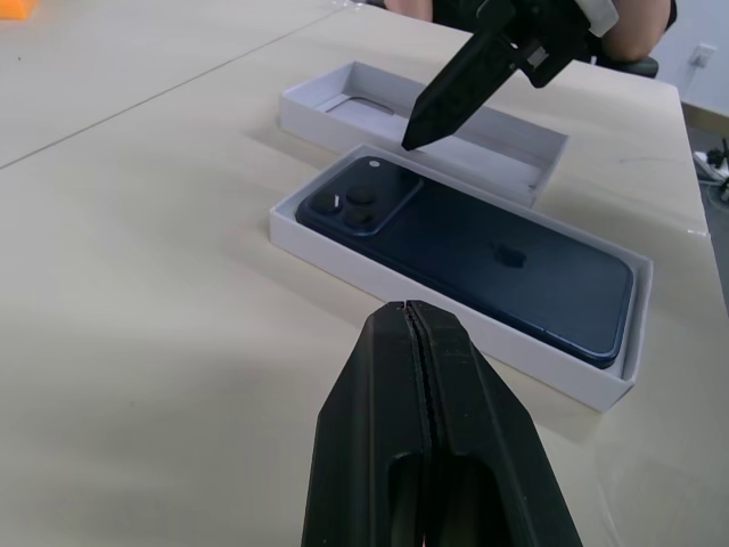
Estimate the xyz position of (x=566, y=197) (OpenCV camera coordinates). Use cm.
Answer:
(12.8, -5.0, 28.5)

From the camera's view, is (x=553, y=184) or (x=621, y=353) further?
(x=553, y=184)

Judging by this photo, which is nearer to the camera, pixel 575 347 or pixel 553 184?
pixel 575 347

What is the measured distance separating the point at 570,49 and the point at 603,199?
0.378 feet

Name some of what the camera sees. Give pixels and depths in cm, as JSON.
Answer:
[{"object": "white box", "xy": [501, 345], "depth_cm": 18.4}]

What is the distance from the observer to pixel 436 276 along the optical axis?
0.196 metres

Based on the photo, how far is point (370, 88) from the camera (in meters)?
0.339

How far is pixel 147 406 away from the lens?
6.01 inches

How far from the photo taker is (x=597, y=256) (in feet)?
0.723

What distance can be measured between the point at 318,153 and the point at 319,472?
0.786 ft

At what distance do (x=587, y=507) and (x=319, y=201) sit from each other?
0.537 ft

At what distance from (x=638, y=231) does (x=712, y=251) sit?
4.7 cm

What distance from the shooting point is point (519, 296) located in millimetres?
193

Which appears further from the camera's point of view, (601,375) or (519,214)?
(519,214)

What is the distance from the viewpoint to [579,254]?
22.0 centimetres

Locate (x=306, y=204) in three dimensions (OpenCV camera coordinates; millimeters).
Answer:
(-28, -34, 215)

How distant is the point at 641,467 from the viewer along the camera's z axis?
16.4cm

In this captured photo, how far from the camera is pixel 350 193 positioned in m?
0.225
